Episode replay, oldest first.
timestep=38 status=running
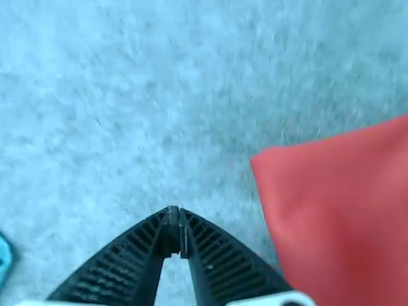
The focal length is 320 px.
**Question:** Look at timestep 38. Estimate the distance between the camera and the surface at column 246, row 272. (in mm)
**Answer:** 89 mm

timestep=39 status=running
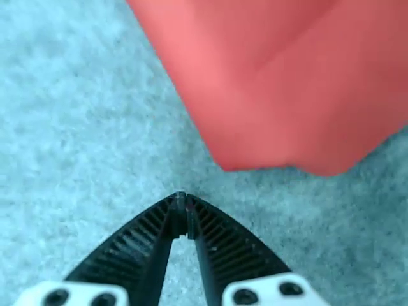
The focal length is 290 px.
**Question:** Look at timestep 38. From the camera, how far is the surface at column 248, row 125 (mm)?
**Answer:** 155 mm

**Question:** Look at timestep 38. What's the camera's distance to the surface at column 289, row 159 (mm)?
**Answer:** 158 mm

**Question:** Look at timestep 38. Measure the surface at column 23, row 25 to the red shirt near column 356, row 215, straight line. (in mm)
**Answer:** 185 mm

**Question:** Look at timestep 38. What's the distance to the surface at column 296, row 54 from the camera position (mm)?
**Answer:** 151 mm

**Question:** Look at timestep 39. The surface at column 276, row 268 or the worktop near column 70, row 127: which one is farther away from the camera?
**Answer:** the worktop near column 70, row 127

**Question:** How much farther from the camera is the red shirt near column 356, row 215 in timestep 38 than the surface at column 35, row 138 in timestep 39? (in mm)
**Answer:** 34 mm

